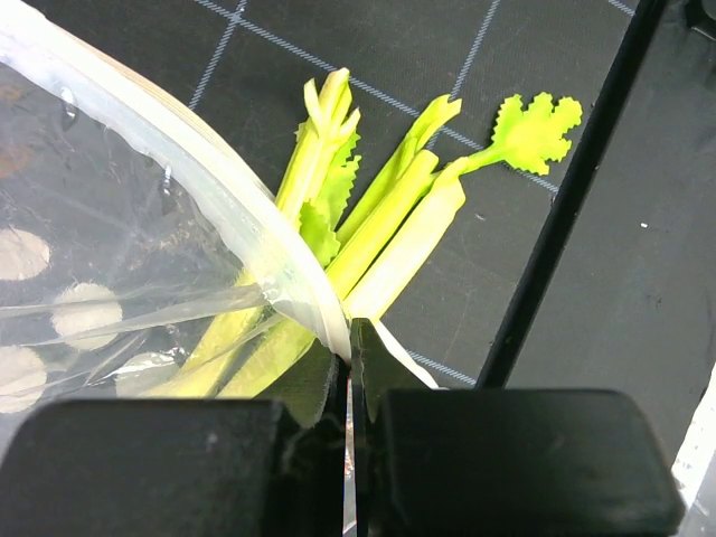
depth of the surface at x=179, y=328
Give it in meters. The surface at x=179, y=328 sits about 0.197 m away.
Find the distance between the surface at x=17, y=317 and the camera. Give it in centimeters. It's 19.1 cm away.
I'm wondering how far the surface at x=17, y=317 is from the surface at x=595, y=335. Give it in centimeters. Roughly 27.6 cm in a straight line.
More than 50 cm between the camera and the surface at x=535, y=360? No
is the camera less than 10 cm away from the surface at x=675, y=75 No
